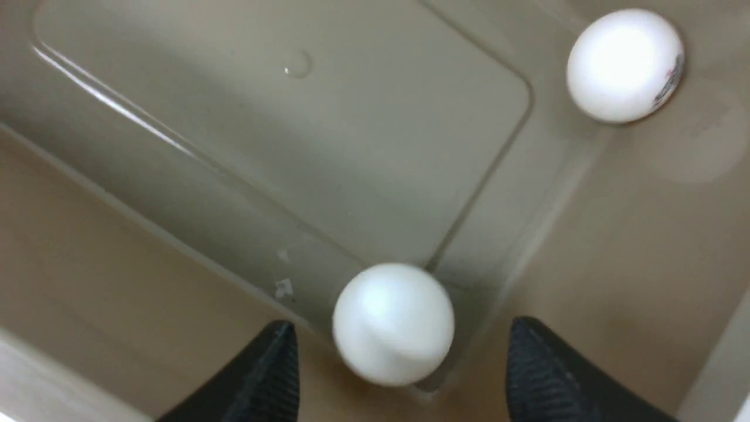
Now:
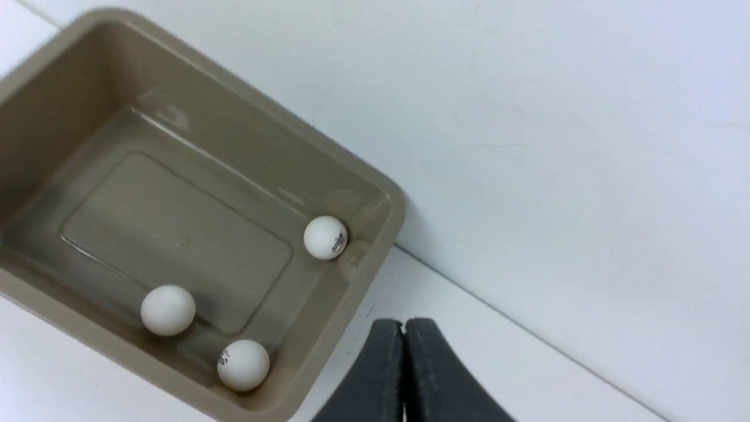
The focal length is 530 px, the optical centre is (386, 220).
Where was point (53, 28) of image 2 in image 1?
out of view
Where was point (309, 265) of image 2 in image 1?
[564, 128]
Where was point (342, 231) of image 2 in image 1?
[679, 55]
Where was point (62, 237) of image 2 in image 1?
[35, 48]
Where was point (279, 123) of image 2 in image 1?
out of view
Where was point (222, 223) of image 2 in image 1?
[380, 25]
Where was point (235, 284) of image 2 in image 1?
[409, 170]
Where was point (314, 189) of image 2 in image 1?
out of view
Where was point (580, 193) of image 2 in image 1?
out of view
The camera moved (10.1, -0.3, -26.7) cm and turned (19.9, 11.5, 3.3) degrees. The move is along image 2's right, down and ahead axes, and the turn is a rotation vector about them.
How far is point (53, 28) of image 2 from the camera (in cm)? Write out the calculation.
In image 1: out of view, so can't triangulate
Estimated depth ≈ 50.7 cm
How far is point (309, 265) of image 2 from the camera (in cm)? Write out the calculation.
In image 1: (564, 128)
Lens distortion: small
With the camera's turn undone = (564, 128) rotated by (-19.9, -11.5, -3.3) degrees = (451, 308)
Parallax in x = 451 - 309 = 142 px
Pixels from centre = 451 - 386 = 65 px
Depth = (focal length * move right - pixels from centre * move ahead) / parallax = (530 * 10.1 - 65 * (-26.7)) / 142 = (5353 - (-1735.5)) / 142 = 7088.5 / 142 = 49.9 cm
